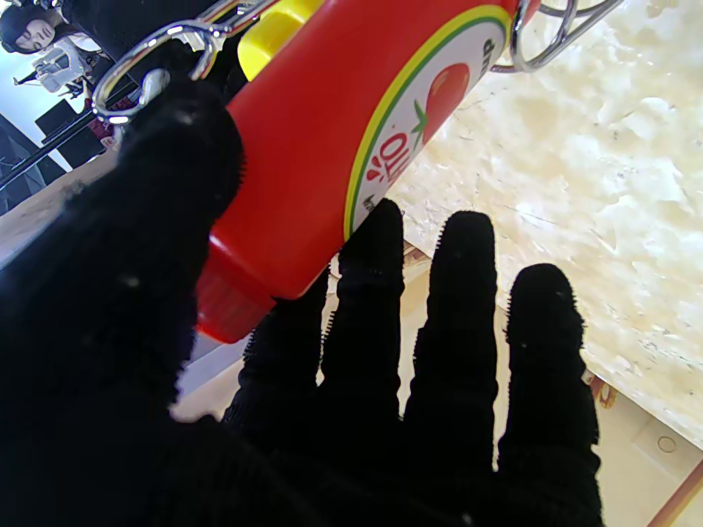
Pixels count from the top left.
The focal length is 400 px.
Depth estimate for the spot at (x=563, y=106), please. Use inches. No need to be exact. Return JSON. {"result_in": 9}
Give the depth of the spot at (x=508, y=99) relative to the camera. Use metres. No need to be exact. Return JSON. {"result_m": 0.25}
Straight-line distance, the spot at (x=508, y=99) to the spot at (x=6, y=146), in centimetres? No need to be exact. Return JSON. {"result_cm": 443}
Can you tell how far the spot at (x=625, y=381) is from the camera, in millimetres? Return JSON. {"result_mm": 361}
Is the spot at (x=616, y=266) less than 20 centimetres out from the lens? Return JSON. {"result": false}
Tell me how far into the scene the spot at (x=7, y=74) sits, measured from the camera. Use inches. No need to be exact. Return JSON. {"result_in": 128}
